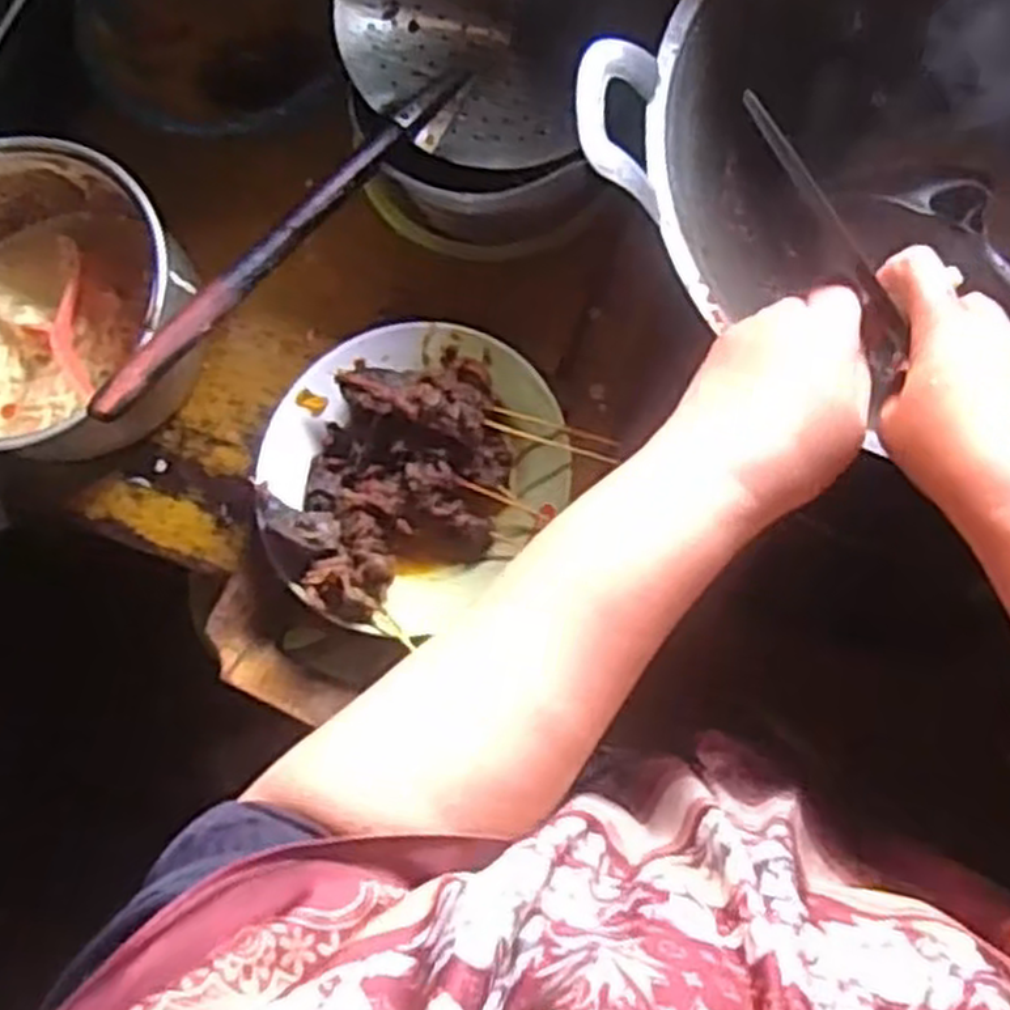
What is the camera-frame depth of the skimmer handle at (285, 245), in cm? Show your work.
Opposite edges: (93, 415), (469, 69)
Real size across the line of sight: about 31.7 cm
Size in the image = sqrt((469 - 93)^2 + (415 - 69)^2) = 511 px
Focal length: about 1020 px
Depth = focal length * real size / size in the image = 1020 * 31.7 / 511 = 63.3 cm
